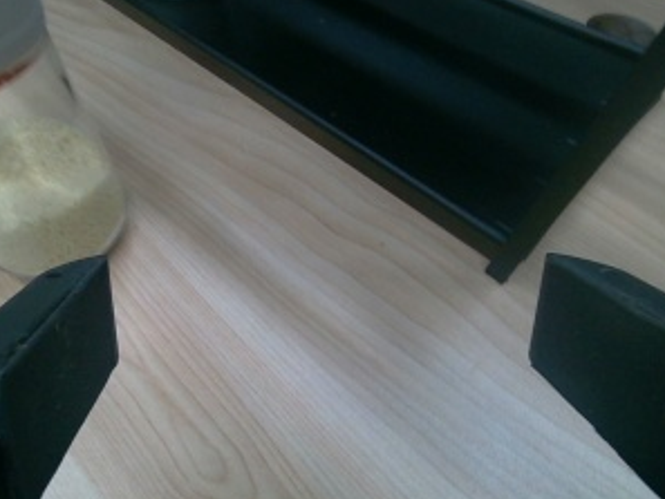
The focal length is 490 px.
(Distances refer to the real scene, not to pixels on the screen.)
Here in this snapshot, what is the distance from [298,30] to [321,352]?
218mm

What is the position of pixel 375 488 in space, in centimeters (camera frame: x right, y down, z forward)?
(1.3, 7.6, 15.7)

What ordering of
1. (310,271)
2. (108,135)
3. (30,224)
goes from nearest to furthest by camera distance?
(30,224)
(310,271)
(108,135)

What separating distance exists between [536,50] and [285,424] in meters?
0.28

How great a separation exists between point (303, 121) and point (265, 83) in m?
0.03

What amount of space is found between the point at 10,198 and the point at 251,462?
11.8cm

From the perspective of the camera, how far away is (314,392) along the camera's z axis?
17.2 centimetres

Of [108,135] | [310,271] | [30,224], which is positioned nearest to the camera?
[30,224]

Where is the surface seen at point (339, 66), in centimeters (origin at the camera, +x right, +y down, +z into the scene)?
(0.3, -10.9, 29.0)

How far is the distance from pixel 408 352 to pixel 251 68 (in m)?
0.19

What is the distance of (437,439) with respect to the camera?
16.9 cm

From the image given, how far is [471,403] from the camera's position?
0.583ft

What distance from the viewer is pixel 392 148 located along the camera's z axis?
25.4cm

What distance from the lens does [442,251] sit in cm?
21.5

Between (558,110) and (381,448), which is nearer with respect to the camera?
(381,448)

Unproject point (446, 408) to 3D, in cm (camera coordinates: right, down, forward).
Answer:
(3.9, 5.5, 17.5)

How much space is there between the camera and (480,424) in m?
0.17

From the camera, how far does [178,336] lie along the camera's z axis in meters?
0.18

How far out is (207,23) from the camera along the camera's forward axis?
0.983 ft

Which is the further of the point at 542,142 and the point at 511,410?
the point at 542,142

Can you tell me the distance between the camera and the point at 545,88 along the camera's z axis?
29.9 centimetres

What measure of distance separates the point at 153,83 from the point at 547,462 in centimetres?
27.2

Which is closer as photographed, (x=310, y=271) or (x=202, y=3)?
(x=310, y=271)
